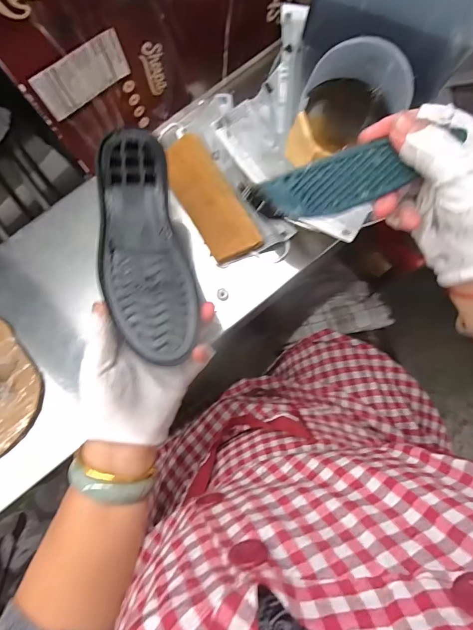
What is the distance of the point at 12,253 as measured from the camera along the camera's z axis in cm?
41.1

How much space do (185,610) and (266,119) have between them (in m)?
0.39

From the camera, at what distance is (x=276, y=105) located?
366mm

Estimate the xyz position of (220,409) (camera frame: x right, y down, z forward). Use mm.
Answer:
(-20, 119, 456)

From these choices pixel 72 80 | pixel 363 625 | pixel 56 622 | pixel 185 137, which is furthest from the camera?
pixel 185 137

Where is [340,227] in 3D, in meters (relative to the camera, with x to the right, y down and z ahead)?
(0.095, -0.080, 0.333)

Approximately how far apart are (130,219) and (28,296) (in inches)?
7.44

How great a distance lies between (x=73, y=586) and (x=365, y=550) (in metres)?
0.22

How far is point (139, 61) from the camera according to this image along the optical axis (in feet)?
1.09

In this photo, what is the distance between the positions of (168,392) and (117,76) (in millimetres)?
288

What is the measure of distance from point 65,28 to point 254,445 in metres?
0.41

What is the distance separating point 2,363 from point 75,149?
23.5 centimetres

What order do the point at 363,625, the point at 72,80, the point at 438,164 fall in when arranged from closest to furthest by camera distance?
1. the point at 363,625
2. the point at 438,164
3. the point at 72,80

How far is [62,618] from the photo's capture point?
269mm

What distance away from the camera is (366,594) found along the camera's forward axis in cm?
18.8

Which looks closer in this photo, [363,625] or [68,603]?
[363,625]

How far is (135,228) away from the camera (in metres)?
0.30

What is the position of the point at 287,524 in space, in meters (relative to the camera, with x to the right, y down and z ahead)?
(0.033, 0.135, 0.235)

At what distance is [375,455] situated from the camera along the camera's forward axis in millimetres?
295

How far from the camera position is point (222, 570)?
20.6 cm

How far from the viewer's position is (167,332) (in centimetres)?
29.7

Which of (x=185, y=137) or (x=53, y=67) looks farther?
(x=185, y=137)
